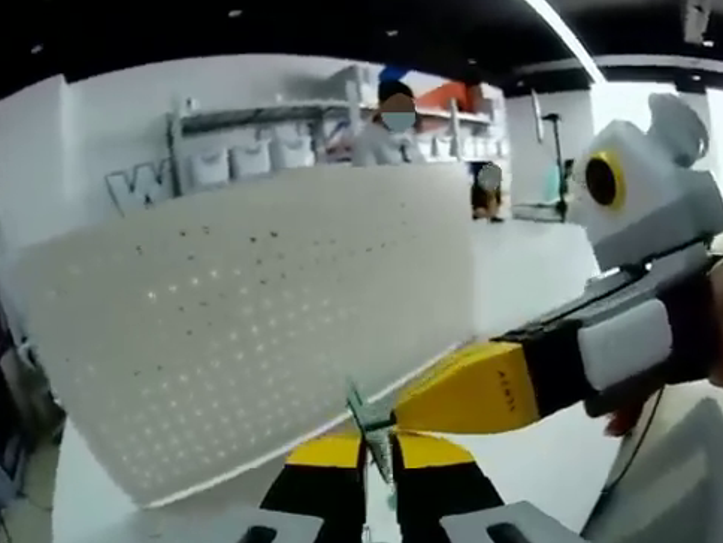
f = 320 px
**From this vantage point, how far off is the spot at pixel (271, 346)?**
The camera is separated from the spot at pixel (271, 346) by 14.9in.

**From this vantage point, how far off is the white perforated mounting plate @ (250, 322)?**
The camera is separated from the white perforated mounting plate @ (250, 322) by 14.0in.

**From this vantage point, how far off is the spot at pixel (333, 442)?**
The camera is separated from the spot at pixel (333, 442) by 3.7in.

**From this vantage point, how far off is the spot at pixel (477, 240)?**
The camera is separated from the spot at pixel (477, 240) by 59.4in.

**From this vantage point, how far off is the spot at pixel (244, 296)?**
The camera is separated from the spot at pixel (244, 296) by 13.7in.

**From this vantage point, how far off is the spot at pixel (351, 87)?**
The camera is separated from the spot at pixel (351, 87) by 96.6in.

